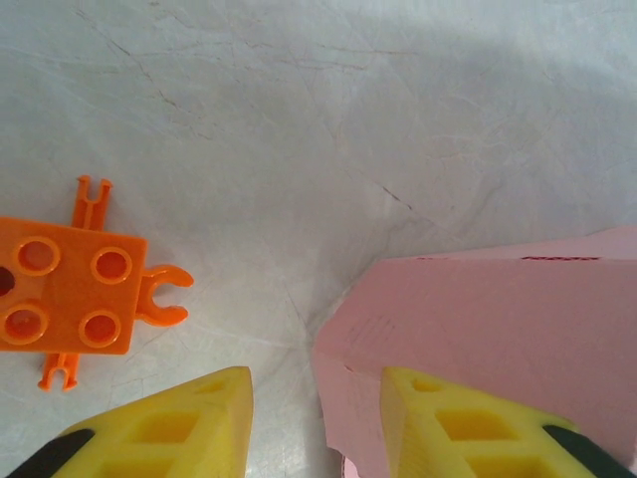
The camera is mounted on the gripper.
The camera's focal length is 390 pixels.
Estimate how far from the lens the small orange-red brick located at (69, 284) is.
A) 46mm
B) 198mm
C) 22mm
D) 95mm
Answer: D
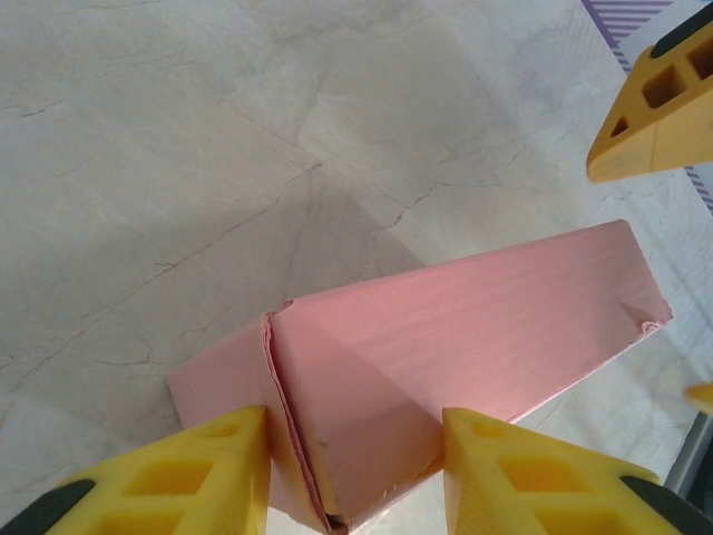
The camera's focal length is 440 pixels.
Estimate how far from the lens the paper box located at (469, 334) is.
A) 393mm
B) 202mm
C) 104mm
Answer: C
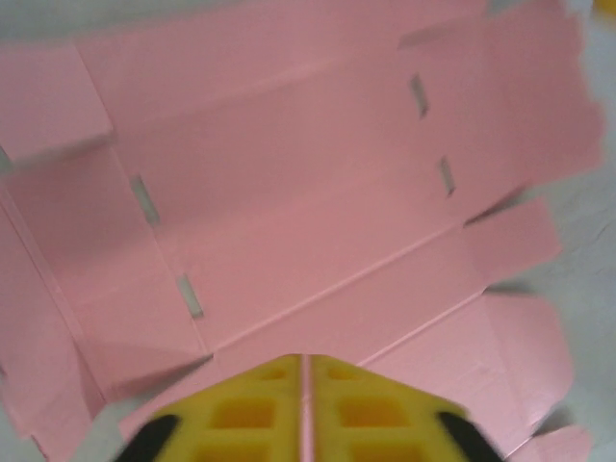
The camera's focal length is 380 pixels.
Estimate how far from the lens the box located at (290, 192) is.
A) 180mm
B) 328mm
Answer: A
